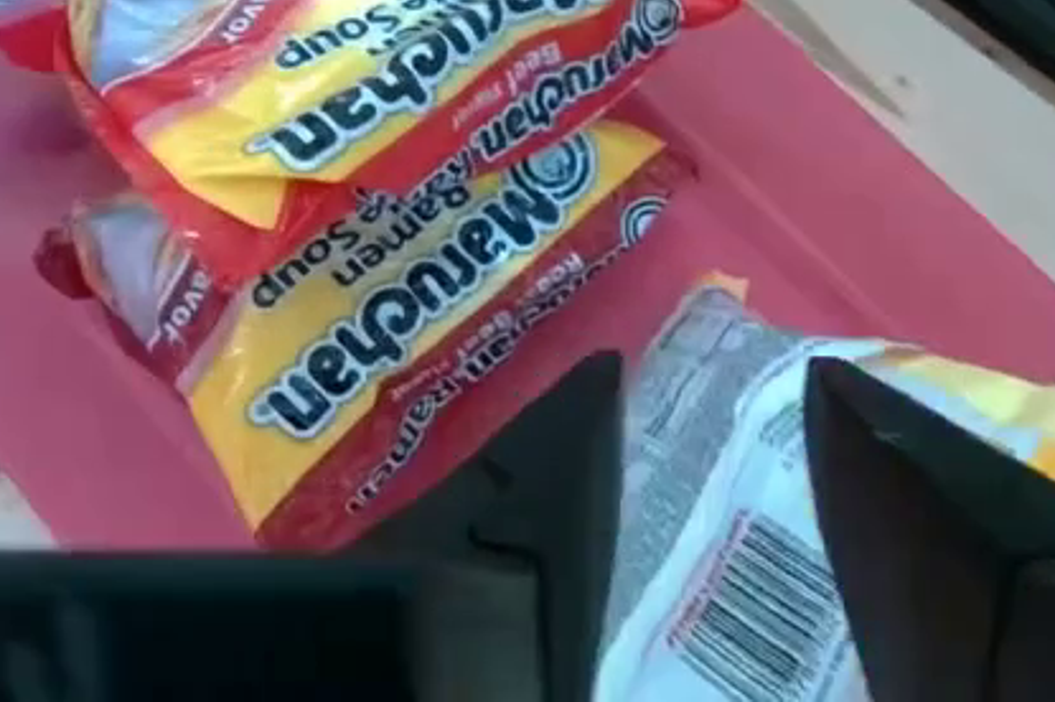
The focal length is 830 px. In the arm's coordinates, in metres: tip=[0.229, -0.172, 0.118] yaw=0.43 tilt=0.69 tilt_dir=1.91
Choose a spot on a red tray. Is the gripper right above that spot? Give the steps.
Red tray: pixel (819, 214)
Spot straight below the gripper: (665, 444)
Gap right in the picture ≈ 0.053 m
Gap up in the picture ≈ 0.074 m
Picture right, in the arm's axes = (cos(yaw), sin(yaw)) = (cos(0.43), sin(0.43)) = (0.909, 0.417)
Picture up, in the arm's axes = (-sin(yaw), cos(yaw)) = (-0.417, 0.909)
Move = gap right * picture right + gap up * picture up = 0.053 * (0.909, 0.417) + 0.074 * (-0.417, 0.909) = (0.017, 0.089) m
New position = tip + move = (0.229, -0.172) + (0.017, 0.089) = (0.246, -0.083) m
Length of the move = sqrt(0.017^2 + 0.089^2) = 0.091 m
Lined up (within 0.02 m)? 0.091 >= 0.02, so no
